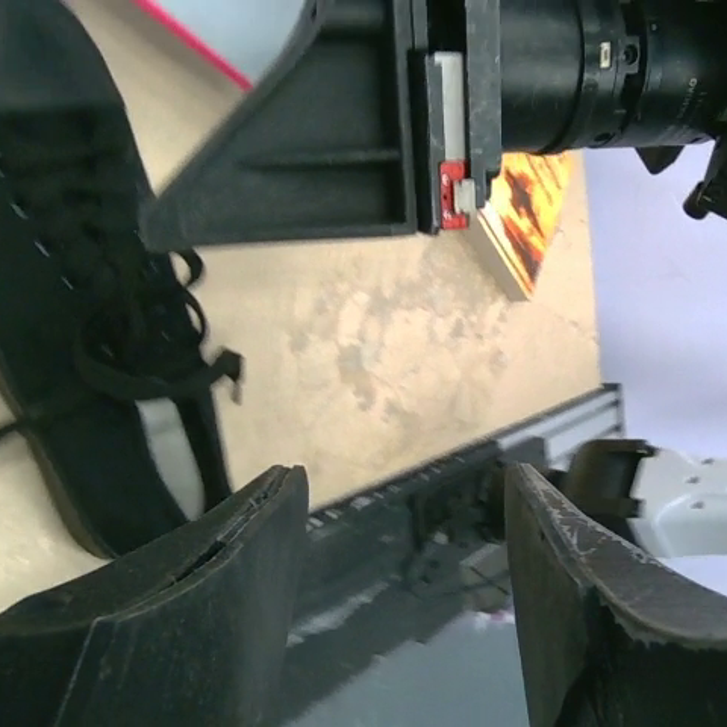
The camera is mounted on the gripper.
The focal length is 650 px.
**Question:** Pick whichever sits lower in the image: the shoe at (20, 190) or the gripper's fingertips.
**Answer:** In the image, the gripper's fingertips appear lower than the shoe at (20, 190).

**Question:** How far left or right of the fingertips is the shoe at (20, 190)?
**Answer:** Maybe 0.148 m left.

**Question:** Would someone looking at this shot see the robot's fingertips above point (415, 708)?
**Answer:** Yes.

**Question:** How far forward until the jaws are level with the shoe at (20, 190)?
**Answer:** That'd be 0.129 m.

